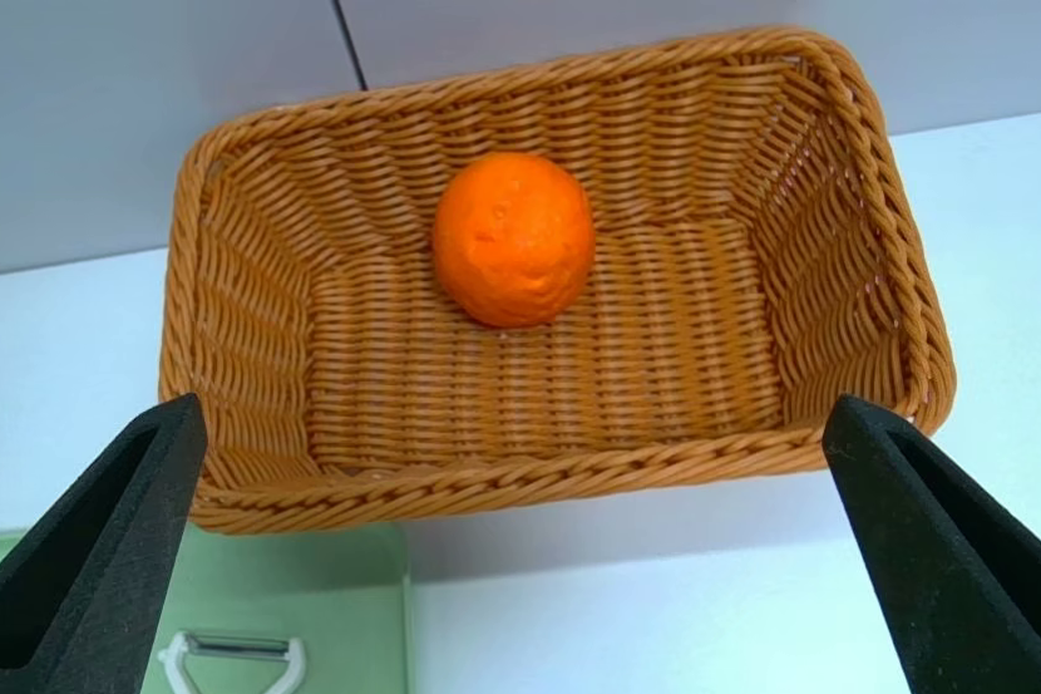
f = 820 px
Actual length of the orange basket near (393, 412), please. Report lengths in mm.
294 mm
